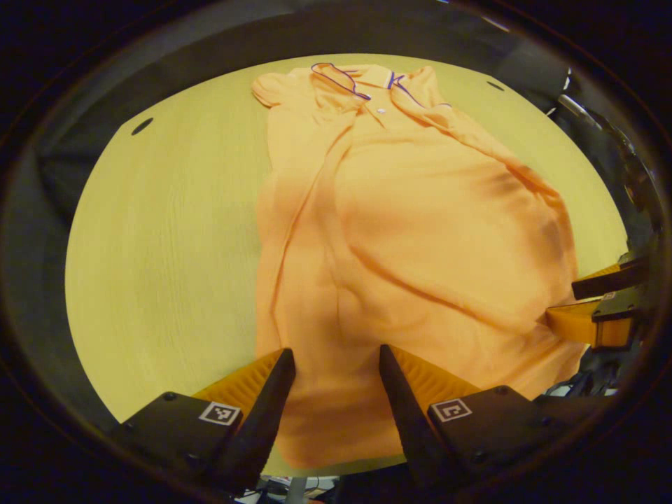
closer one? the spot at column 369, row 414 / the bench at pixel column 166, row 231 The spot at column 369, row 414.
What's the range from the camera to the orange shirt at pixel column 405, row 237? Use centimetres. ~15.8 cm.
At what distance from the camera does the spot at column 351, row 285 appear? Use centimetres. ~14.9 cm.
